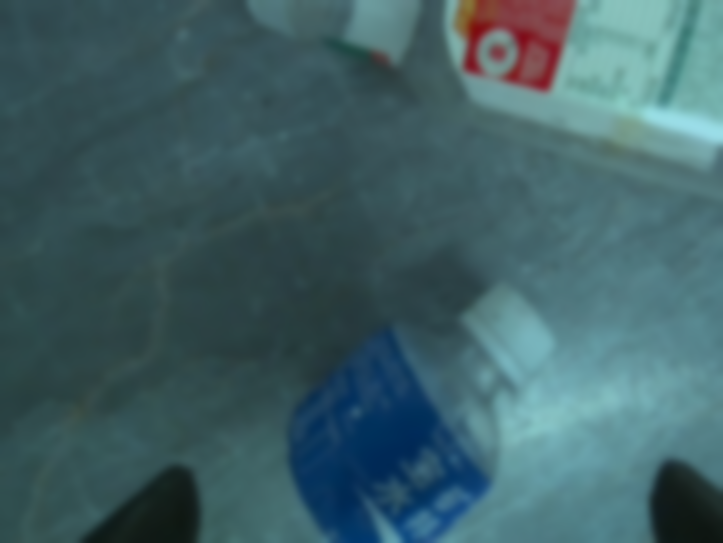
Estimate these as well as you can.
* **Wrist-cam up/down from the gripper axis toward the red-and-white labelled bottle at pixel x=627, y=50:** Up.
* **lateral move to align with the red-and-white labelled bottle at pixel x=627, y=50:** 63 mm to the right.
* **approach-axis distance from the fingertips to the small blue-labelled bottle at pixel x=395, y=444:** 37 mm.
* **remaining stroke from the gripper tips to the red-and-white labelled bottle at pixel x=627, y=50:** 89 mm.
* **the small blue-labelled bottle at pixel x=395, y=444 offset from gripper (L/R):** 8 mm to the left.
